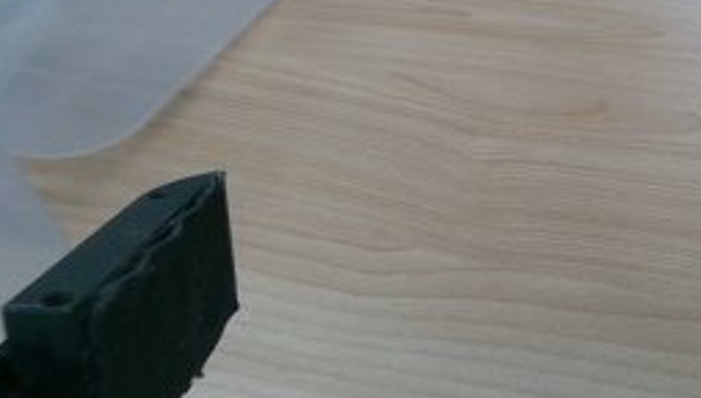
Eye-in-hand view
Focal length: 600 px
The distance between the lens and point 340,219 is 0.230 m.
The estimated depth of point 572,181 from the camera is 0.225 m.
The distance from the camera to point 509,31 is 0.293 m.
